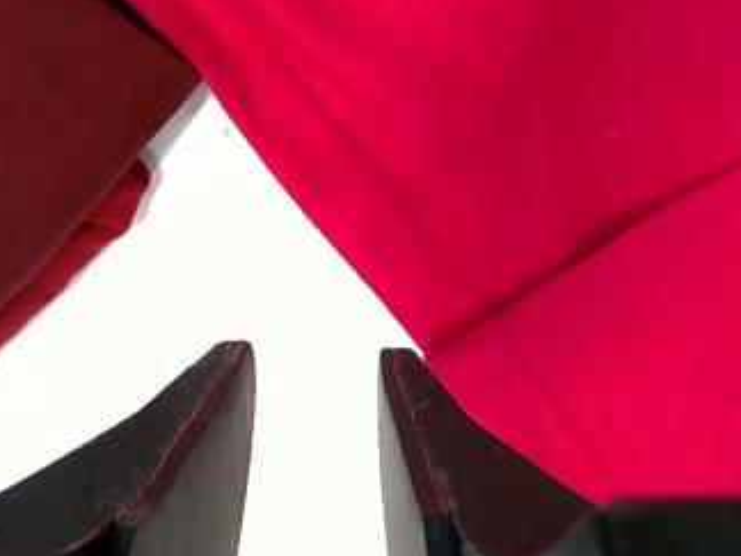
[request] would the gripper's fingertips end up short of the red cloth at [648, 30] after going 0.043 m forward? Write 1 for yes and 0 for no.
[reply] 1
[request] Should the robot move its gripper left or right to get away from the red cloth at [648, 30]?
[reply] left
